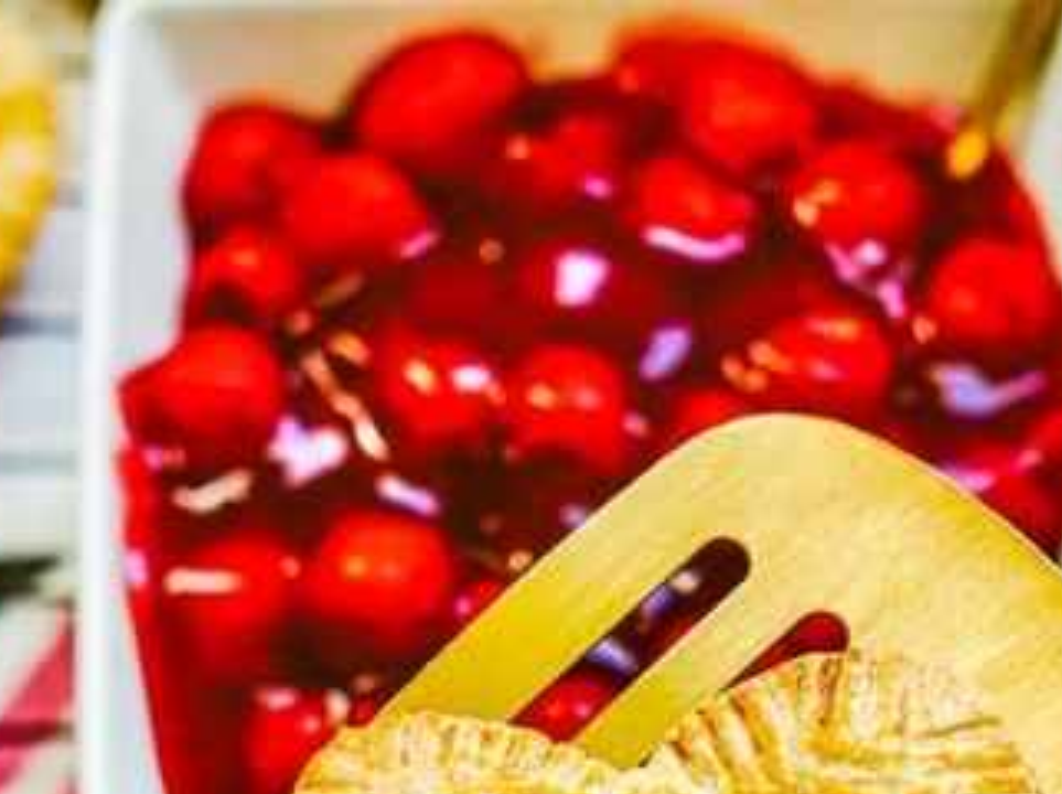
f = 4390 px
Q: Give your best guess for how wide the red cherry at (438, 104) is. No need to be exact.
A: 18 millimeters.
Q: Camera distance of the spatula head? No need to be exact.
A: 464 millimeters.
Q: Give me the longest visible dimension of the glossy red fruit filling at (537, 362). No need to be exact.
A: 116 millimeters.
Q: What distance separates the glossy red fruit filling at (537, 362) from the spatula head at (888, 607)? No need to be exact.
A: 77 millimeters.
